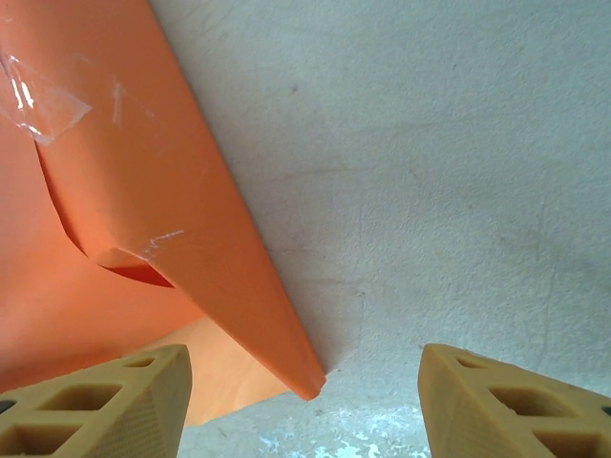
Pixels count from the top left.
Tell me if the paper at (115, 191) is nearer to the camera than 5cm. Reply YES or NO. Answer: NO
Judge whether the spot at (519, 45) lies more than 20cm away from the camera. Reply YES or NO. Answer: NO
Guess how far the spot at (270, 87) is from the lens. Measure in centimeters. Answer: roughly 15.8cm
Quick one: depth of the spot at (559, 307) in centimeters? Answer: roughly 11.4cm
Is the spot at (222, 388) further back in the scene than the spot at (374, 85)? Reply YES or NO. Answer: YES
Taking the spot at (115, 411) as the reference, how far behind it is the spot at (344, 174) in depth in centimeters? Answer: roughly 8.3cm
How far is the paper at (115, 191) away from the spot at (519, 45) in centimeters? Answer: roughly 13.3cm
